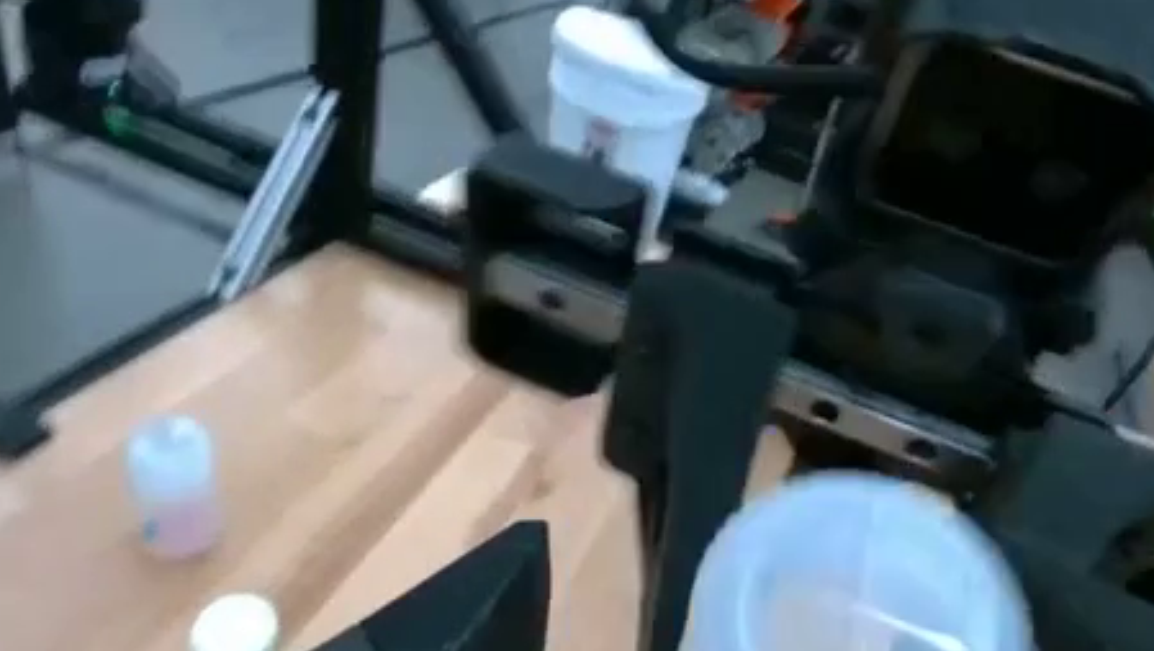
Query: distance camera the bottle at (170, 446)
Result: 34.1 centimeters.
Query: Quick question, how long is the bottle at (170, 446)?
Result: 6.2 centimeters.
